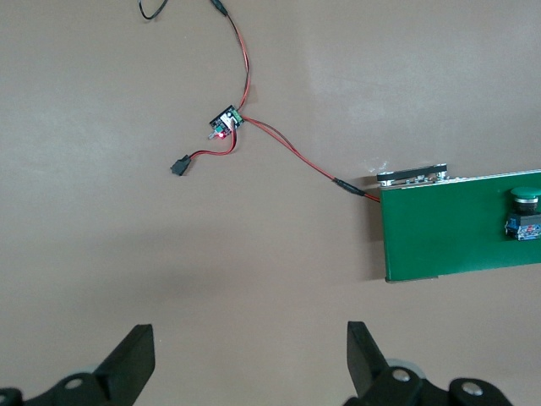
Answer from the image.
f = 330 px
- The spot at pixel (183,200) — depth?
- About 22.8 in.
- Which is the closer of the two, the spot at pixel (252,391) or the spot at pixel (173,84)?
- Should be the spot at pixel (173,84).
- So how far away from us is the spot at pixel (159,98) in this picture?
- 21.7 in.
